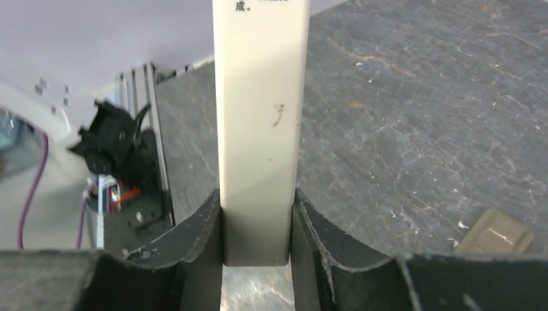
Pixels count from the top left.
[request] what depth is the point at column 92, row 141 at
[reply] Close to 38.6cm.
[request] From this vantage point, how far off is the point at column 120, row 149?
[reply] Roughly 41.8cm.
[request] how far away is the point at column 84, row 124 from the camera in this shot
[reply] About 38.6cm.
